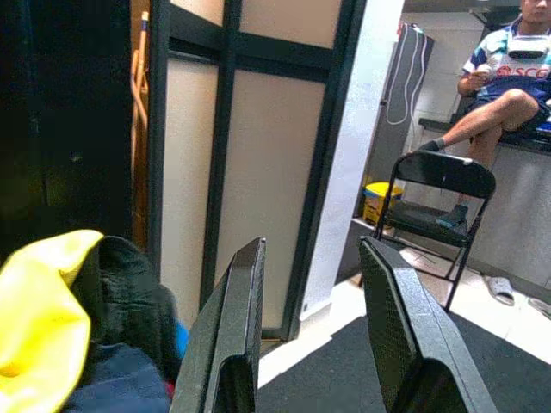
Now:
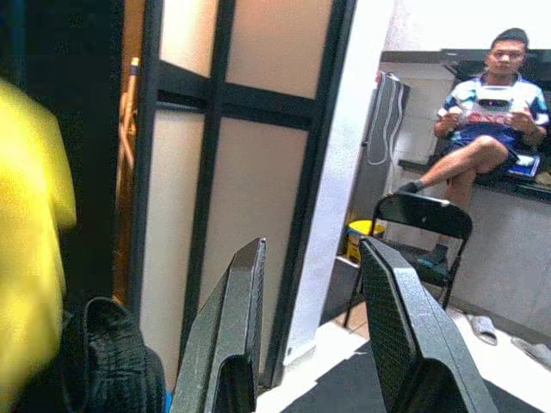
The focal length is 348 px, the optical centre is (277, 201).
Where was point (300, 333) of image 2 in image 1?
[316, 290]
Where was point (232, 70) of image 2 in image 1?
[246, 18]
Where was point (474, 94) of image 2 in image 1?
[505, 45]
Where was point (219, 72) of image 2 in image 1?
[233, 21]
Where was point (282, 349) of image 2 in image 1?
[299, 306]
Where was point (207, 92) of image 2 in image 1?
[221, 42]
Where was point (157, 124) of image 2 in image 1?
[170, 73]
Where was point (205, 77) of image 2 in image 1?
[218, 25]
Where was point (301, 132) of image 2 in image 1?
[318, 84]
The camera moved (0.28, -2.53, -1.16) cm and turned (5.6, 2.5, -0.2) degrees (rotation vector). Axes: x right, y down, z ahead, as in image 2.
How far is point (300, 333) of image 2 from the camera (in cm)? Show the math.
Same point in image 1: (316, 290)
Lens distortion: small
Without the rotation = (316, 290) rotated by (-5.6, -2.5, 0.2) degrees = (301, 327)
Disparity in y = 327 - 333 = -6 px, too small to triangulate
Depth ≈ 124.5 cm
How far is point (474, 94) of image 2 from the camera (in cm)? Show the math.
Same point in image 1: (505, 45)
Lens distortion: small
Without the rotation = (505, 45) rotated by (-5.6, -2.5, 0.2) degrees = (477, 88)
Disparity in y = 88 - 94 = -6 px, too small to triangulate
Depth ≈ 167.6 cm
